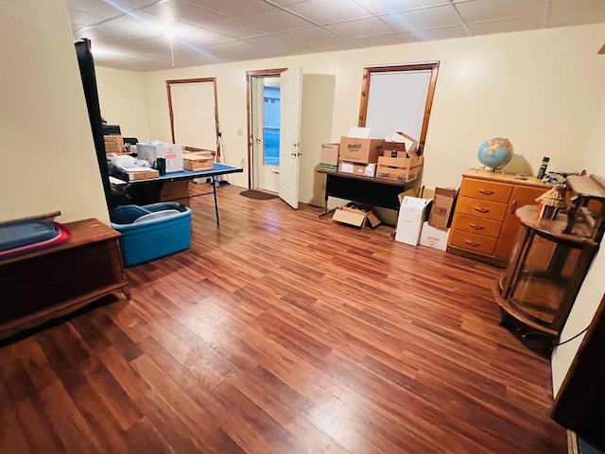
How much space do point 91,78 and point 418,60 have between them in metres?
3.36

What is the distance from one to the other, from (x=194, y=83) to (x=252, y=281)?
17.1ft

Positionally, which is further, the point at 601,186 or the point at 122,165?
the point at 122,165

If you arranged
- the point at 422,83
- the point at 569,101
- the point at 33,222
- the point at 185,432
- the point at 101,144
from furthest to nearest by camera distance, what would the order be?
the point at 422,83, the point at 569,101, the point at 101,144, the point at 33,222, the point at 185,432

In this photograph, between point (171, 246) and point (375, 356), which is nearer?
point (375, 356)

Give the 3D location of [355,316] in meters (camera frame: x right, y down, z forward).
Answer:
(0.41, 0.68, 2.18)

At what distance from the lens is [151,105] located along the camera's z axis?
7012 mm

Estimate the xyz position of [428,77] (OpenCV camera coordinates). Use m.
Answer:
(1.53, -1.82, 3.48)

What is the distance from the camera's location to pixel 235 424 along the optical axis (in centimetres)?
137

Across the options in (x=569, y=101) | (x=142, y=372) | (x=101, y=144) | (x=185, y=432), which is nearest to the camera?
(x=185, y=432)

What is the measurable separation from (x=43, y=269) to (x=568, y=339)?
3.15 meters

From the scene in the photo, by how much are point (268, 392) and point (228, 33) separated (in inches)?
146

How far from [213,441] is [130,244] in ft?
6.42

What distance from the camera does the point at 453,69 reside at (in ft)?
10.7

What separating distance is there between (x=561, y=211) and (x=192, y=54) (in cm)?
521

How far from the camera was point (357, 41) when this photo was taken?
3439 millimetres

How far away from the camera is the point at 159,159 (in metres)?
3.01

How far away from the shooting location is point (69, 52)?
1.93 metres

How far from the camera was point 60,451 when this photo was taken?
3.99 feet

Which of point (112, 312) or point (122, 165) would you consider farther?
point (122, 165)

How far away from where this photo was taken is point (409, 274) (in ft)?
9.25

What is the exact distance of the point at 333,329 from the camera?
2.03 metres

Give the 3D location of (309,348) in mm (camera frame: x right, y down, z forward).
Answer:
(46, 784, 1852)
